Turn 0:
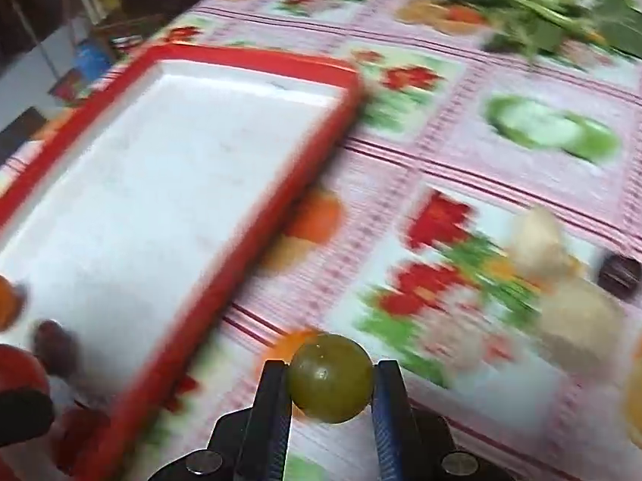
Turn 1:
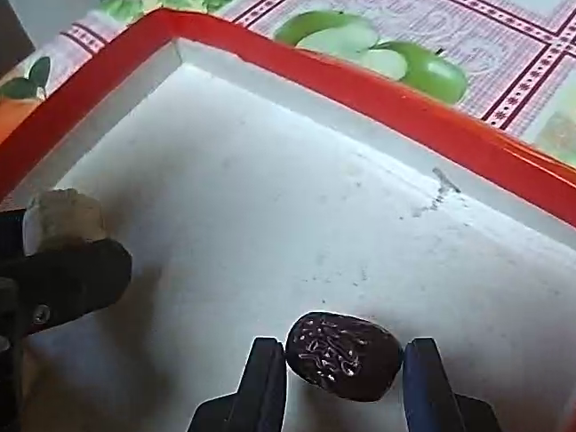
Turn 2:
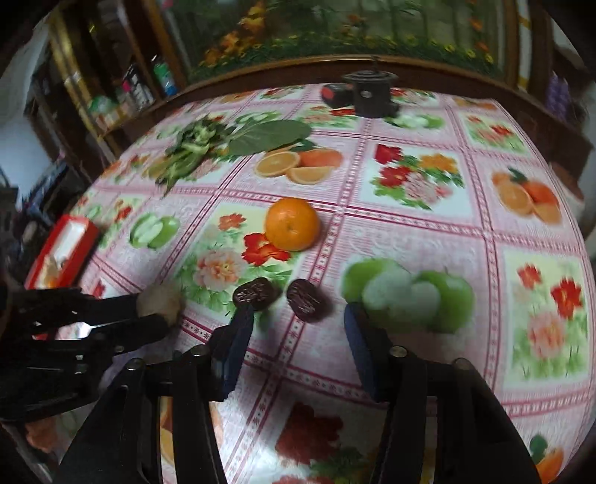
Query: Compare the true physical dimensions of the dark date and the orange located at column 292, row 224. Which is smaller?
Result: The dark date
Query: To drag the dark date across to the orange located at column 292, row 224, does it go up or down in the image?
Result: Up
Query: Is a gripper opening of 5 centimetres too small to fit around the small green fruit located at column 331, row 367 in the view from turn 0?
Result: Nope
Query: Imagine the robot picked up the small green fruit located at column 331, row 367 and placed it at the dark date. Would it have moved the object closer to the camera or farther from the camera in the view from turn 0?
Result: Farther
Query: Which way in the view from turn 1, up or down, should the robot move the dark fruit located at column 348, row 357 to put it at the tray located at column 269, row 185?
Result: Up
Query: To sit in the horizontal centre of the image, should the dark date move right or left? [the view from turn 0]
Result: Left
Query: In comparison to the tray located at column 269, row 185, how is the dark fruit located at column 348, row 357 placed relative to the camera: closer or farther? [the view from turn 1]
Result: Closer
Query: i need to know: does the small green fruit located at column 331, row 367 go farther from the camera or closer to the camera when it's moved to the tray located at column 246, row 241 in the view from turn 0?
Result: Farther
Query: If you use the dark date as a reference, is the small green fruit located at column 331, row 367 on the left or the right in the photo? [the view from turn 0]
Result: Left
